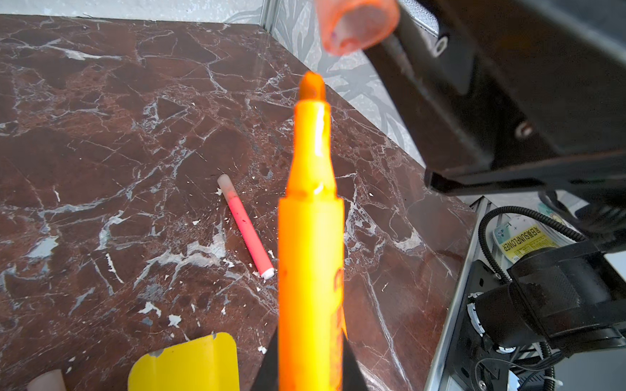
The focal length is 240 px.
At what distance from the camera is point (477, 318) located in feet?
1.03

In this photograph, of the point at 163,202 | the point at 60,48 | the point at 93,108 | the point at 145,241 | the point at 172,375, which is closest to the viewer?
the point at 172,375

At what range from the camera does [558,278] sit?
237 millimetres

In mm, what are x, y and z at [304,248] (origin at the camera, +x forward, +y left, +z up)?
(49, 2, -10)

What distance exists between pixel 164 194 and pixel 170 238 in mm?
54

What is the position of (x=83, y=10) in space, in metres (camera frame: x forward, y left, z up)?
(0.426, 0.406, 0.305)

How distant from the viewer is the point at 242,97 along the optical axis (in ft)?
1.45

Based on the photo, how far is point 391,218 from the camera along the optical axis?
1.311 feet

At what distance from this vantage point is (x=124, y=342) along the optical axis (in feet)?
0.62

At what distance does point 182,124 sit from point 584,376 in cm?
67.3

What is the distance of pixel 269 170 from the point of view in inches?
14.15

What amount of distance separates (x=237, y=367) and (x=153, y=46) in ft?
1.64

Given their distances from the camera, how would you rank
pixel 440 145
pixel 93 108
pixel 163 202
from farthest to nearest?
pixel 93 108 → pixel 163 202 → pixel 440 145

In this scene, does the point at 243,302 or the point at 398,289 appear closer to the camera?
the point at 243,302

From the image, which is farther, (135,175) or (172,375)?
(135,175)

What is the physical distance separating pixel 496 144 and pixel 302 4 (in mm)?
744

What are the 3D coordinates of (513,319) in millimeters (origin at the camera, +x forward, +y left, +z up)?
(278, -230, -133)

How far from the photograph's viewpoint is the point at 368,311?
0.934 ft

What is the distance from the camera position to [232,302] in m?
0.24

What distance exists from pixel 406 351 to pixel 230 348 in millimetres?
197

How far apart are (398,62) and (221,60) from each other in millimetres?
524

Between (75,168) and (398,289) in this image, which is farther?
(398,289)

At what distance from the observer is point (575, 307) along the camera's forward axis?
0.730ft
